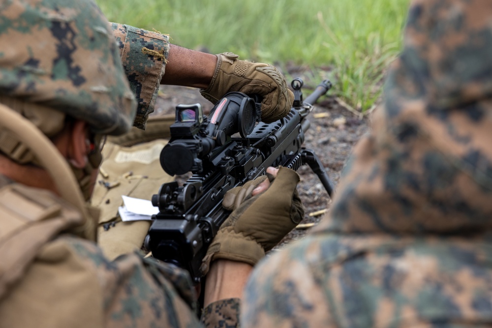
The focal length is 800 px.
### How wide does the tan glove at pixel (257, 220) measure?
roughly 0.13 m

### which is nearer, the tan glove at pixel (257, 220) or the white paper on ground
The nearer one is the tan glove.

### Measure the camouflage sleeve cuff at pixel (142, 65) for me, longest side.
It's about 0.21 m long.

### Can you measure the m249 machine gun at pixel (222, 167) to the camouflage sleeve cuff at pixel (142, 65)?
Around 0.30 m, point to point.

